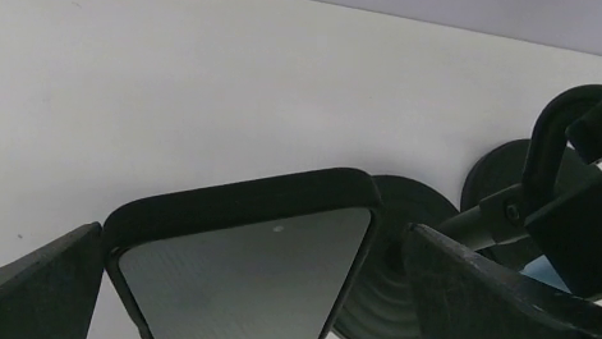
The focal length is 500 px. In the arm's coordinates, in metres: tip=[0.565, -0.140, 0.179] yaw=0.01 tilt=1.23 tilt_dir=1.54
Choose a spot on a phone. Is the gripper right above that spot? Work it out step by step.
Phone: pixel (243, 292)
Spot straight below the gripper: (253, 236)
Error right in the picture ≈ 0.000 m
Error up in the picture ≈ -0.014 m
Picture right, in the arm's axes = (cos(yaw), sin(yaw)) = (cos(0.01), sin(0.01)) = (1.000, 0.010)
Picture up, in the arm's axes = (-sin(yaw), cos(yaw)) = (-0.010, 1.000)
Move = error right × picture right + error up × picture up = 0.000 × (1.000, 0.010) + (-0.014) × (-0.010, 1.000) = (0.000, -0.014) m
Target = tip + move = (0.565, -0.140) + (0.000, -0.014) = (0.565, -0.154) m
Distance to move = √(0.000² + (-0.014)²) = 0.014 m
Lined up (within 0.02 m)? 0.014 < 0.02, so yes
